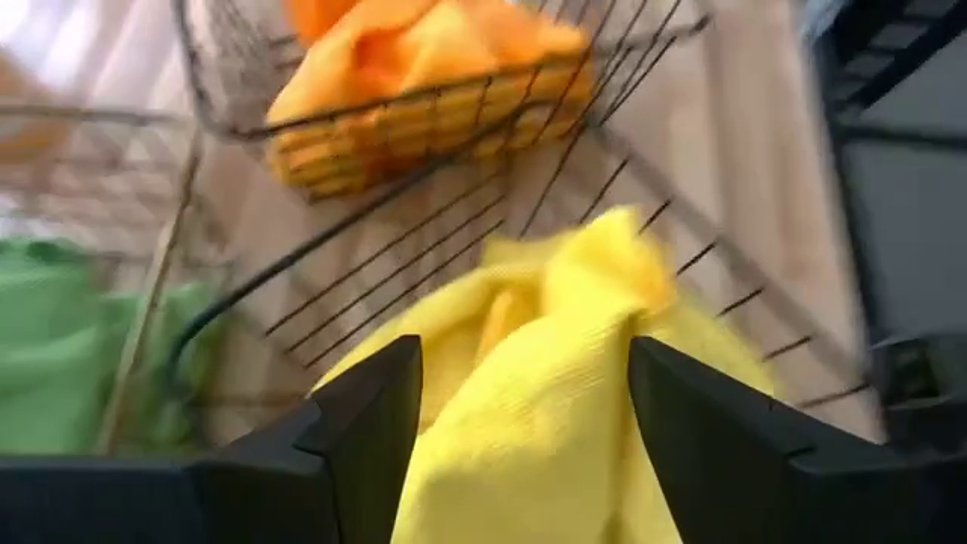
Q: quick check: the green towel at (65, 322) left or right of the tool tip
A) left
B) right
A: A)
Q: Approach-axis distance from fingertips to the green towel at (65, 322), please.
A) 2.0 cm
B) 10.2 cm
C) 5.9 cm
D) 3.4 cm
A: B)
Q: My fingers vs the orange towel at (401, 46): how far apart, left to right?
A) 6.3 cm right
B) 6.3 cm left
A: B)
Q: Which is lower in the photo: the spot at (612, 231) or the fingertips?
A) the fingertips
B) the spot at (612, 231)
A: A)
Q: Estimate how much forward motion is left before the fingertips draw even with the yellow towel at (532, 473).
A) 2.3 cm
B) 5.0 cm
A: B)
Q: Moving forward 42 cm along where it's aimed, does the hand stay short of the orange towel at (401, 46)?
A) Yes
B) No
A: B)
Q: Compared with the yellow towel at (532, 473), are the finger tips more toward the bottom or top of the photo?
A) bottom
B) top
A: B)
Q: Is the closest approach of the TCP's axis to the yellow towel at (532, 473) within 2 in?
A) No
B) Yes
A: A)
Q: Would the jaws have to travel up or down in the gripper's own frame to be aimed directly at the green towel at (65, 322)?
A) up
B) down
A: B)
